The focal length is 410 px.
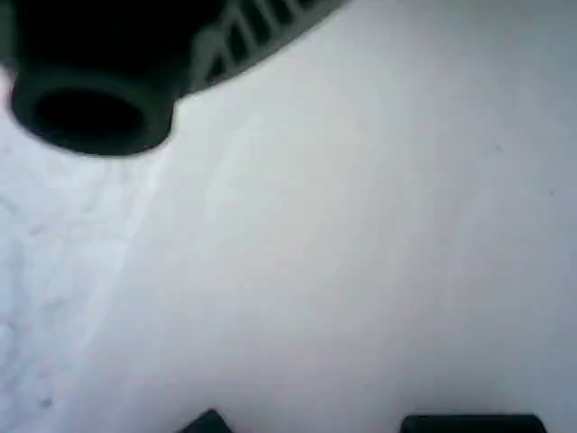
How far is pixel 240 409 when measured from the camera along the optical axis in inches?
10.40

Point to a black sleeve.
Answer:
[90,112]

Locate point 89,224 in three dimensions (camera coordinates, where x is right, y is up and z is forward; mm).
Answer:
(-126, -4, 246)

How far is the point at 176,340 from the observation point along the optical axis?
0.257 metres

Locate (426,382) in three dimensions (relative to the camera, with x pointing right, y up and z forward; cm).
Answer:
(8.3, -10.7, 26.5)

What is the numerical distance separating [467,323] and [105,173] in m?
0.242

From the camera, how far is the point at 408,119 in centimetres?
24.3

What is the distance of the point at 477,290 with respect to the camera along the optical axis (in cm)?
25.8

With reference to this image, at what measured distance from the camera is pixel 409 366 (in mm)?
264

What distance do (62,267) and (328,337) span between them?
0.170m

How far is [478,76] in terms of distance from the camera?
0.241 metres

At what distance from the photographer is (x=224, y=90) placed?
0.781 ft

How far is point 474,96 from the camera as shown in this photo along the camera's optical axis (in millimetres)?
242

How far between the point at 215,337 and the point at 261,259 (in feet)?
0.192

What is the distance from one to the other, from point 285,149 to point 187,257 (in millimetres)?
89
